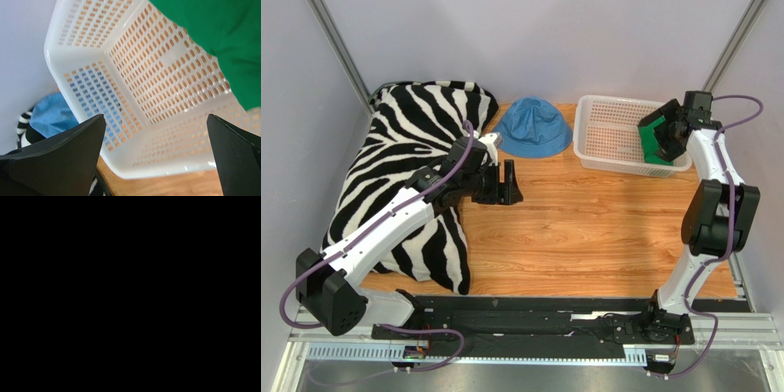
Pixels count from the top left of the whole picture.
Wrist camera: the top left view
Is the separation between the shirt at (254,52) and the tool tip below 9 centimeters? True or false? false
